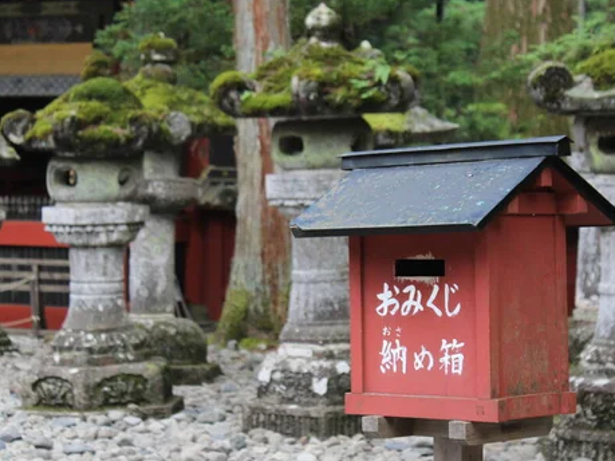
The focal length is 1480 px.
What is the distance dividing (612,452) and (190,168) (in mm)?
9644

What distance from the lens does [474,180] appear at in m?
5.40

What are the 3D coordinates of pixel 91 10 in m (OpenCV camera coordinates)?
(-2.59, -2.65, 17.85)

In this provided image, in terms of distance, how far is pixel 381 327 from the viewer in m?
5.72

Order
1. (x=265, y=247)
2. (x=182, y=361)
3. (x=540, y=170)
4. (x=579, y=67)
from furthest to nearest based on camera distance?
(x=265, y=247)
(x=182, y=361)
(x=579, y=67)
(x=540, y=170)

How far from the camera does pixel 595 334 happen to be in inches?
352

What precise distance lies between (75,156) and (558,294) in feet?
18.4

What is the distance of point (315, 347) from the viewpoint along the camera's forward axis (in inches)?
384

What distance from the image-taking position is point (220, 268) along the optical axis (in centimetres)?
1646

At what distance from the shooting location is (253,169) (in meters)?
14.3

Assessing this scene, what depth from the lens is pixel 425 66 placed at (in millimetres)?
13464

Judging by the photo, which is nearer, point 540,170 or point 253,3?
point 540,170

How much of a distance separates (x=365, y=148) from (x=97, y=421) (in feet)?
8.57

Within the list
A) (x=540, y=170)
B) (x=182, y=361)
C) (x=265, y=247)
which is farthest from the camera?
(x=265, y=247)

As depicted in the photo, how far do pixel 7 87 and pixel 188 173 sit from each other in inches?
117

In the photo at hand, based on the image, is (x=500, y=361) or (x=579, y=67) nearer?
(x=500, y=361)

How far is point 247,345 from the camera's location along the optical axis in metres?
14.3

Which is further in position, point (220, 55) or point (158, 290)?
point (220, 55)

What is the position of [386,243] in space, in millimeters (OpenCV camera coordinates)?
(304, 49, 5695)

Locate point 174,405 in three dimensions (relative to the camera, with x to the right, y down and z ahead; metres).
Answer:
(-0.94, 1.24, 10.50)

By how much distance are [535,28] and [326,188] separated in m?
4.83

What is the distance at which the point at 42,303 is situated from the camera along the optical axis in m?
16.2

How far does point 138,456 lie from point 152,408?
1.26 m
